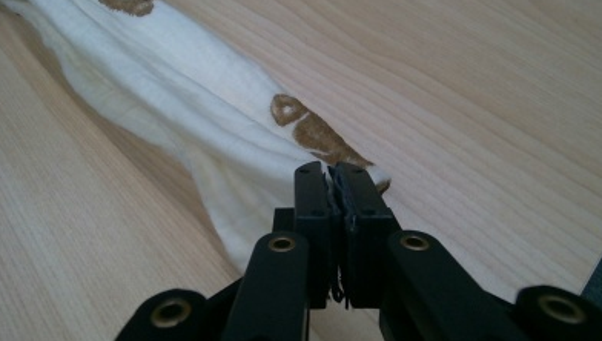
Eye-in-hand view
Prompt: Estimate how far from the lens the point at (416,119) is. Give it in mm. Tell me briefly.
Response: Measured from the camera, the point at (416,119) is 174 millimeters away.

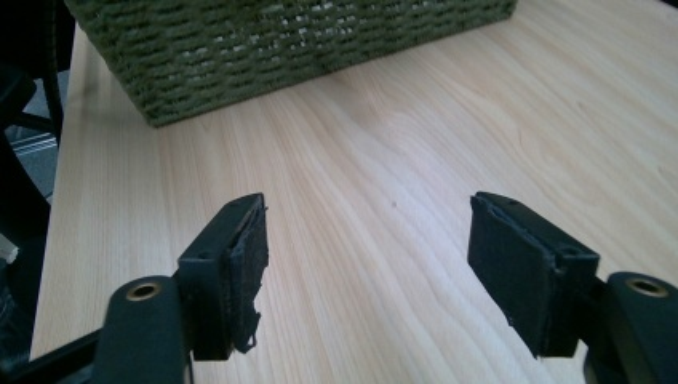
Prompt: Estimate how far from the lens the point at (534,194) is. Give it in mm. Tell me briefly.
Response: Measured from the camera, the point at (534,194) is 236 millimeters away.

